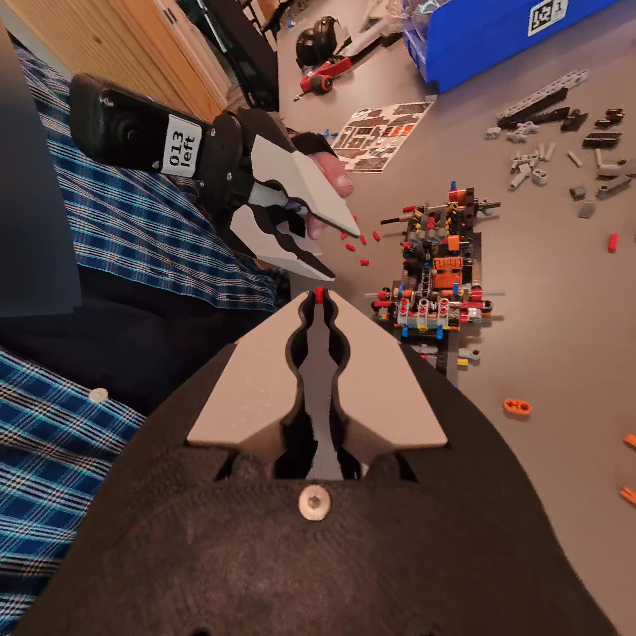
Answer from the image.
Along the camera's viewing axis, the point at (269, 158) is 175 millimetres out.
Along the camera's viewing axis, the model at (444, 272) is 256 millimetres out.
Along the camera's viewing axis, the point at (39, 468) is 163 millimetres out.
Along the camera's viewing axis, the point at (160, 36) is 543 millimetres out.
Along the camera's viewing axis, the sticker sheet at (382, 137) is 445 millimetres out.
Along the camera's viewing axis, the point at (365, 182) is 408 millimetres out.
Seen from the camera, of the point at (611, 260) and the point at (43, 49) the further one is the point at (43, 49).
